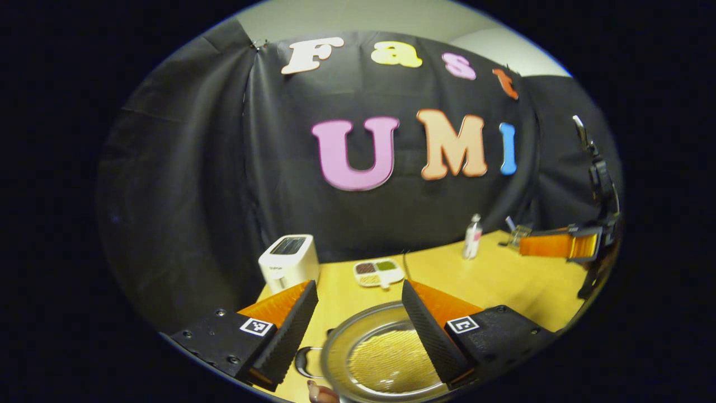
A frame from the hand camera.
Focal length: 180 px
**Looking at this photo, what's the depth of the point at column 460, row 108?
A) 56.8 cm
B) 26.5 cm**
A)

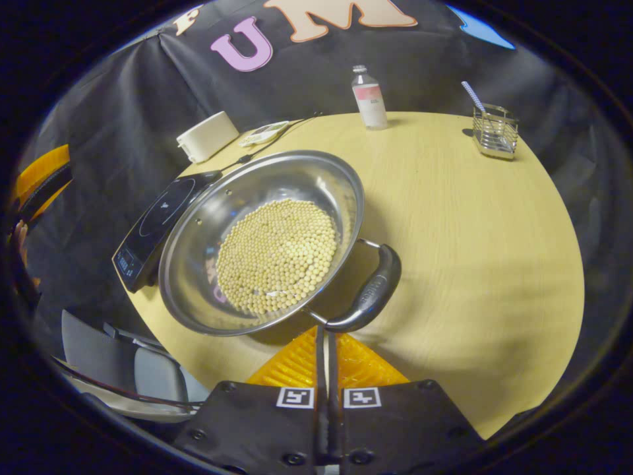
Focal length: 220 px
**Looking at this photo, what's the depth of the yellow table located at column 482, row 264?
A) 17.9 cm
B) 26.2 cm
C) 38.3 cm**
A)

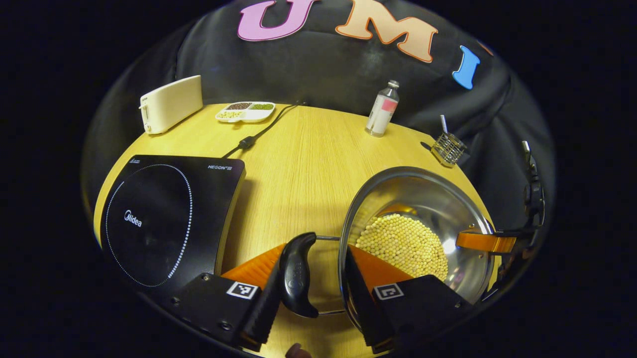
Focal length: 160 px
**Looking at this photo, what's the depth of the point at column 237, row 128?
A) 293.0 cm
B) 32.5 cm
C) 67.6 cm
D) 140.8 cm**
B)

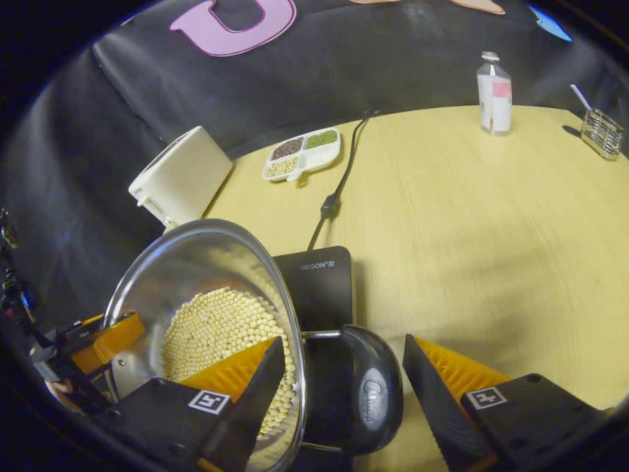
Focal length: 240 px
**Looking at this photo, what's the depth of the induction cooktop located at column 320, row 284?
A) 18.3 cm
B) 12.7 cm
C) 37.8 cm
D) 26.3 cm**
A)

